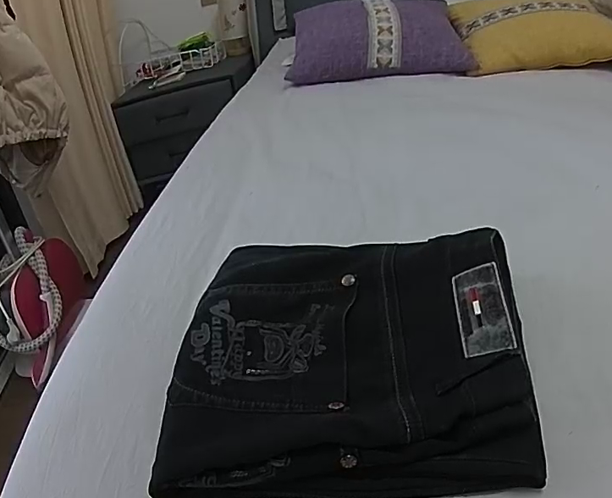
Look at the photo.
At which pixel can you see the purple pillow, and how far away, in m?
(378, 43), 1.26 metres
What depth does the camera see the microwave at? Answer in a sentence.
I can't see the microwave here.
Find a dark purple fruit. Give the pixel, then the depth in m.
There isn't a dark purple fruit in this view.
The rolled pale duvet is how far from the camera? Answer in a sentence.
I can't find the rolled pale duvet in this picture.
